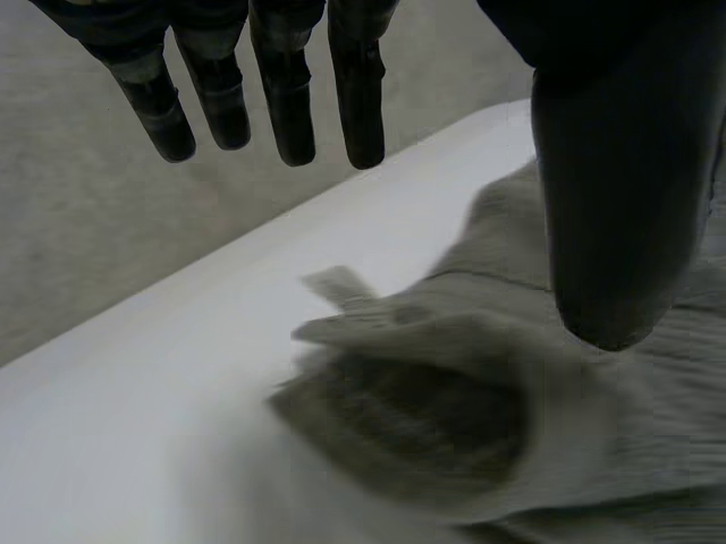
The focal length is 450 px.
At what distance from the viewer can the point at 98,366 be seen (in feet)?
1.51

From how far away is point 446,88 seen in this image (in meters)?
0.91

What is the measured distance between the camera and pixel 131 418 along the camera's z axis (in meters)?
0.37

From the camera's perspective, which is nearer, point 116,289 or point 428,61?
point 116,289

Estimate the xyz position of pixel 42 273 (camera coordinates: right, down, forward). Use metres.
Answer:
(-0.400, -0.003, 0.549)

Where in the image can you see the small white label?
(338, 285)

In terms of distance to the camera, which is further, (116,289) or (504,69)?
(504,69)

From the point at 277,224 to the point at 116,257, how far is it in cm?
22.6

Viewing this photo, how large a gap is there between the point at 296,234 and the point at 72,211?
0.930 ft

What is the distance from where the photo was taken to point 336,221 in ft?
2.04

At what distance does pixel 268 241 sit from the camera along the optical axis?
0.63m

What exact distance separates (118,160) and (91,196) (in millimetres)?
59

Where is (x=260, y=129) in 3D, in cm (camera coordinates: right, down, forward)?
(-16.1, -22.7, 68.9)

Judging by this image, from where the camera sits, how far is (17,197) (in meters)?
0.52

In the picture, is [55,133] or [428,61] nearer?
[55,133]

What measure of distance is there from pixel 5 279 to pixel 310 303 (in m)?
0.39

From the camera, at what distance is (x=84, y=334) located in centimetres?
54.5

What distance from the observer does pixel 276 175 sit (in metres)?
0.71
